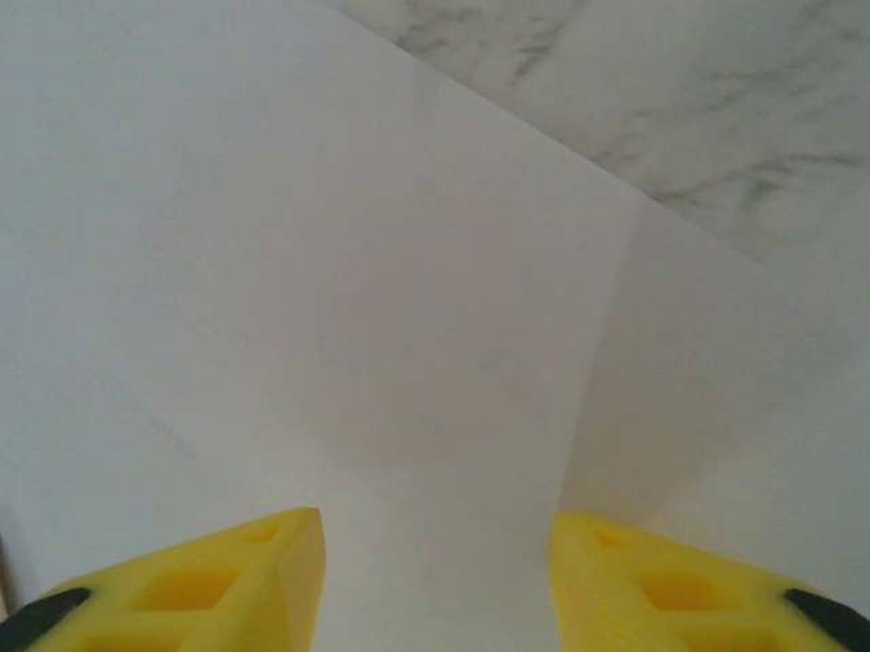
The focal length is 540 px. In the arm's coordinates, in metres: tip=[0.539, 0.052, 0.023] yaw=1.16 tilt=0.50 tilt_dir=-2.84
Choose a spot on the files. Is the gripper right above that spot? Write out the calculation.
Files: pixel (340, 272)
Where the gripper would land: (451, 520)
Error right in the image ≈ -0.021 m
Error up in the image ≈ 0.046 m
Image right, in the arm's axes = (cos(yaw), sin(yaw)) = (cos(1.16), sin(1.16)) = (0.399, 0.917)
Image up, in the arm's axes = (-sin(yaw), cos(yaw)) = (-0.917, 0.399)
Move = error right · image right + error up · image up = -0.021 · (0.399, 0.917) + 0.046 · (-0.917, 0.399) = (-0.051, -0.001) m
Goal = tip + move = (0.539, 0.052) + (-0.051, -0.001) = (0.488, 0.051) m
Length of the move = √((-0.051)² + (-0.001)²) = 0.051 m
Lined up (within 0.02 m)? 0.051 ≥ 0.02, so no
